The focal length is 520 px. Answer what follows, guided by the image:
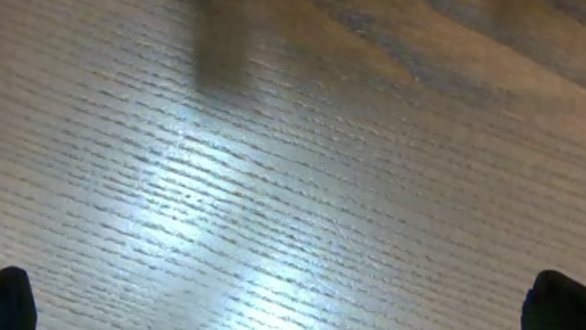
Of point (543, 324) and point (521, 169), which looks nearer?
point (543, 324)

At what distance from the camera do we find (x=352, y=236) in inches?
6.72

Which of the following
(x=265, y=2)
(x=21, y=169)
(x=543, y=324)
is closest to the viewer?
(x=543, y=324)

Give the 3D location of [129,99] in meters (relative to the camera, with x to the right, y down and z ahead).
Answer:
(-0.050, -0.020, 0.156)

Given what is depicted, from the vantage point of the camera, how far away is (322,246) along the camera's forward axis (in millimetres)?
172

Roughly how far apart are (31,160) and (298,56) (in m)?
0.09

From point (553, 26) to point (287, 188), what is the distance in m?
0.09

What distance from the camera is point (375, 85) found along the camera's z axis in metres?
0.15

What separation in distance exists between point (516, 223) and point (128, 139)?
0.12 m

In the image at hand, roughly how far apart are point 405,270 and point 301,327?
4.1cm

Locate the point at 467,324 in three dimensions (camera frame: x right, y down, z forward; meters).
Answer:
(0.059, 0.053, 0.181)

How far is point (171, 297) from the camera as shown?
180 mm

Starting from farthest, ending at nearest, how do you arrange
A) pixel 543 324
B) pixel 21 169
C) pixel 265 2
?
pixel 21 169 → pixel 265 2 → pixel 543 324

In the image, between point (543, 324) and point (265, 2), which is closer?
point (543, 324)

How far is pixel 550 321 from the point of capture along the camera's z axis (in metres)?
0.09

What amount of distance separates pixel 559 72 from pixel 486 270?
6.7 cm

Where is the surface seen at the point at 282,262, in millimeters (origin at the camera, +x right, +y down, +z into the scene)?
(-4, 32, 175)

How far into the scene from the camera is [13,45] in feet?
0.49

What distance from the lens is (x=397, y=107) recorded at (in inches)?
6.09

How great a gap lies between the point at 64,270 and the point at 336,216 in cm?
9.5

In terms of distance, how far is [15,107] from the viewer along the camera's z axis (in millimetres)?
157

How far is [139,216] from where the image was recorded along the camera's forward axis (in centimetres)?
17.0

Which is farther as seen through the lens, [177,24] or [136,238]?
[136,238]
